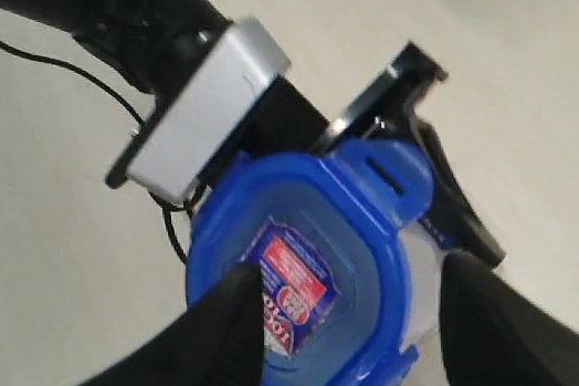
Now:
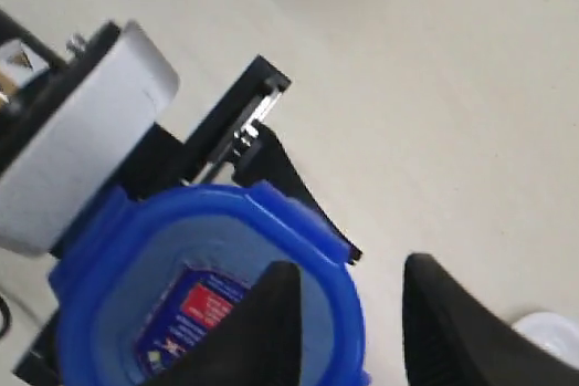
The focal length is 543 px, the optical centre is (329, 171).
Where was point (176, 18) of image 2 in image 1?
[362, 32]
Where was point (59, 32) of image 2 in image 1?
hidden
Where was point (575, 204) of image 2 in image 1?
out of view
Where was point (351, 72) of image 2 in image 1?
[523, 71]
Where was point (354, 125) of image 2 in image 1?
[522, 120]
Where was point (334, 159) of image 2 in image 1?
[499, 151]
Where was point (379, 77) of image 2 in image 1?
[552, 76]
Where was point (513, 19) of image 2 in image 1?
out of view
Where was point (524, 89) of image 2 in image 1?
out of view
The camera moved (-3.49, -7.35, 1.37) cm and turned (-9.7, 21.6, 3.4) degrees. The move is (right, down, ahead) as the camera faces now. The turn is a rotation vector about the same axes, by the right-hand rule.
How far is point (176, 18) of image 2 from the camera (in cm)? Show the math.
In image 1: (362, 32)
Lens distortion: small
Without the rotation = (362, 32) rotated by (9.7, -21.6, -3.4) degrees = (134, -79)
Parallax in y = -79 - 18 = -97 px
Pixels from centre = -79 - 171 = -250 px
Depth = (focal length · move down - pixels from centre · move ahead) / parallax = (543 · (-7.35) - (-250) · 1.37) / (-97) = (-3991.05 - (-342.5)) / (-97) = -3648.55 / (-97) = 37.6 cm
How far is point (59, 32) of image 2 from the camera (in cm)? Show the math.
In image 1: hidden, so can't triangulate
Depth ≈ 36.0 cm
